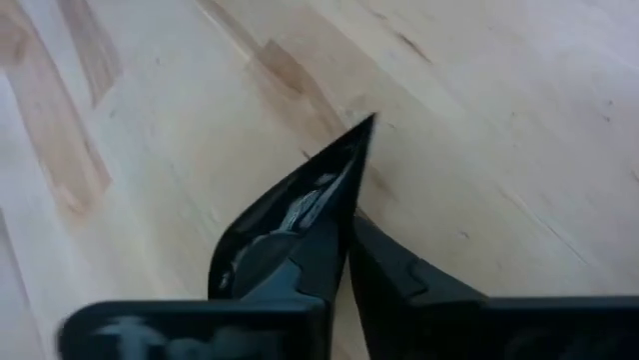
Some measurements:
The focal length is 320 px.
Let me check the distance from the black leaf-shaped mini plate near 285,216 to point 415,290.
6.1 cm

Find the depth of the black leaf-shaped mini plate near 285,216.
11.3 cm

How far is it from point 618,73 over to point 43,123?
28.3 cm

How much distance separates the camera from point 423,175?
10.8 cm

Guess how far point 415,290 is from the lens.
6.0 cm

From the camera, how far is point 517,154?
9.8 cm

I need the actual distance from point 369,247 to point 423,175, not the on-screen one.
3.9 cm

